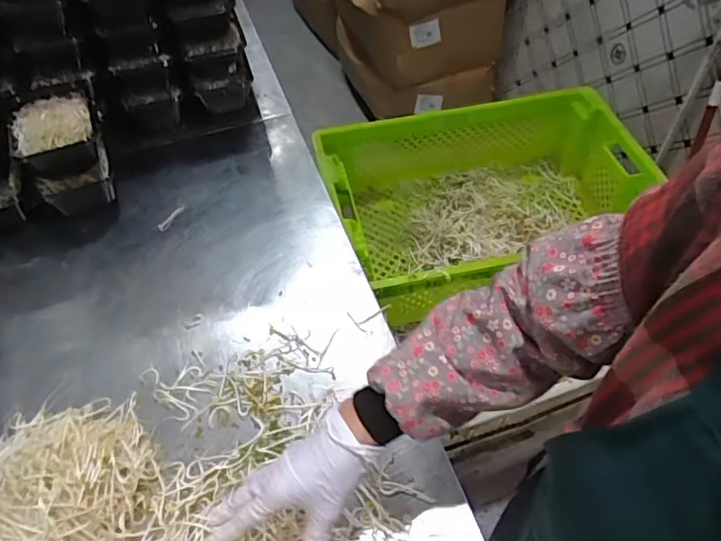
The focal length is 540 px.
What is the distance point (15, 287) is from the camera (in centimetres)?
79.5

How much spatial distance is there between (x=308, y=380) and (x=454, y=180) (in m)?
0.705

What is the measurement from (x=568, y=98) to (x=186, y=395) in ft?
3.087

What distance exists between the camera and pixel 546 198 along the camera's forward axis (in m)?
1.192

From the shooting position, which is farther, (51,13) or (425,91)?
(425,91)

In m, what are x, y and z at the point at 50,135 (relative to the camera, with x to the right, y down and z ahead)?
(-0.451, -0.197, 0.781)

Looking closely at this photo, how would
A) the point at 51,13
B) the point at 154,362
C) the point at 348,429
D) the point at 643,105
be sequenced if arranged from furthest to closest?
the point at 643,105, the point at 51,13, the point at 154,362, the point at 348,429

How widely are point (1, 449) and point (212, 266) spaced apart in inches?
13.26

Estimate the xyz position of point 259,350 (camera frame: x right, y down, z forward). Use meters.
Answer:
(-0.134, 0.105, 0.705)

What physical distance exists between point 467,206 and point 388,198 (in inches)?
6.91

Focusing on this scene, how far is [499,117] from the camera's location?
113.1cm

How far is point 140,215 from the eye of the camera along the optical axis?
86.1 centimetres

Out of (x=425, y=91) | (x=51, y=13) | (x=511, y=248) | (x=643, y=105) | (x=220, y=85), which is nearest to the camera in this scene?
(x=51, y=13)

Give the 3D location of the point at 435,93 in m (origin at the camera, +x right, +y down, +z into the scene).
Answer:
(0.287, -0.673, 2.035)

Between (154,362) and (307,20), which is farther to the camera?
(307,20)

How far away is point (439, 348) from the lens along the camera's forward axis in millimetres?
451

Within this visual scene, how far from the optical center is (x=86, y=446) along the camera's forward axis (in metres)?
0.571

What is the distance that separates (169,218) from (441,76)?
1.574m

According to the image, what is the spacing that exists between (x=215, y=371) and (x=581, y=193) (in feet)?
2.933

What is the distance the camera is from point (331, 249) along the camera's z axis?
0.808m

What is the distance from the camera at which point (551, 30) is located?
1.852m

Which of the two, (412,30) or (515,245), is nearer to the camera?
(515,245)

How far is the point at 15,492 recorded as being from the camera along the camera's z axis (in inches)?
20.66
